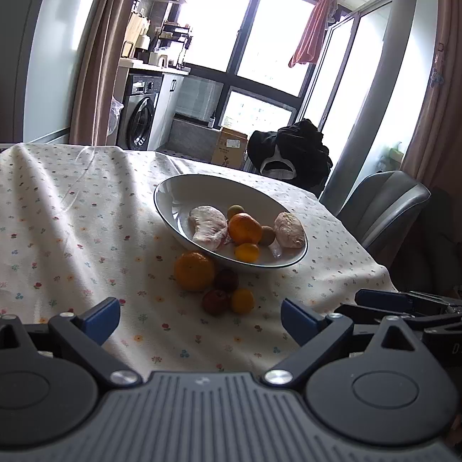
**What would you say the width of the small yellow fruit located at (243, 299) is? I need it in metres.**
0.023 metres

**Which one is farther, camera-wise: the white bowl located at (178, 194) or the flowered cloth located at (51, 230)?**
the white bowl

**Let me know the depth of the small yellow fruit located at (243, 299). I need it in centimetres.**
24.4 centimetres

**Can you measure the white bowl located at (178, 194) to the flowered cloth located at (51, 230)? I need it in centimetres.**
17.8 centimetres

